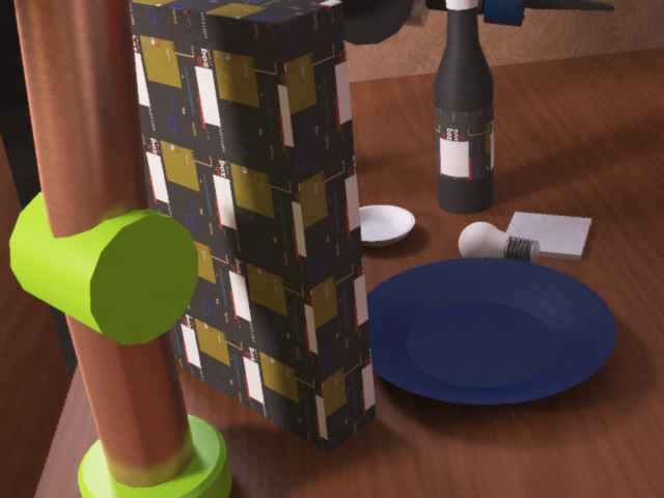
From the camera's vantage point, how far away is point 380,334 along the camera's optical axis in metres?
0.759

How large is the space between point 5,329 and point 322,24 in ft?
3.223

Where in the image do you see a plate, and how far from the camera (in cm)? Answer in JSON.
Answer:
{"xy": [487, 331], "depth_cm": 76.6}

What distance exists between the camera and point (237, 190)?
1.956 feet

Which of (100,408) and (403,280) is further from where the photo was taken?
(403,280)

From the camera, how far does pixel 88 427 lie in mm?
703

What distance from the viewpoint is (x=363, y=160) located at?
3.651 feet

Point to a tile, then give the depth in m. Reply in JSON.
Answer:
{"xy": [552, 233], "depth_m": 0.899}

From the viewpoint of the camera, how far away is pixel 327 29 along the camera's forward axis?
53.1 centimetres

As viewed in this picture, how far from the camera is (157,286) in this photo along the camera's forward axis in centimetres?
52.1

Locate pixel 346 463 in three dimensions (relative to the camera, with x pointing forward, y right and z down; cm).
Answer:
(64.6, 1.0, 15.3)

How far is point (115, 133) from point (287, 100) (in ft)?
0.335

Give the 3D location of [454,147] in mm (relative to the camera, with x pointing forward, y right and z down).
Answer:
(930, 126, -104)

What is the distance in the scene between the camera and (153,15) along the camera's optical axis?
22.80 inches

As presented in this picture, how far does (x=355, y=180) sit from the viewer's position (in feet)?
1.932

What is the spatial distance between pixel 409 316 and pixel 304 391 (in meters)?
0.177

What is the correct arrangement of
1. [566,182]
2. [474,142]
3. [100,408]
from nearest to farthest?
[100,408] < [474,142] < [566,182]

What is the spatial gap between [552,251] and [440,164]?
6.20 inches

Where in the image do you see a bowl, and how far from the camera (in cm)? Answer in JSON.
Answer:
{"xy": [384, 224], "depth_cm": 95.1}

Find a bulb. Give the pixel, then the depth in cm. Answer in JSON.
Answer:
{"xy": [496, 244], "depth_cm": 84.1}

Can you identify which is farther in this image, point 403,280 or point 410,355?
point 403,280
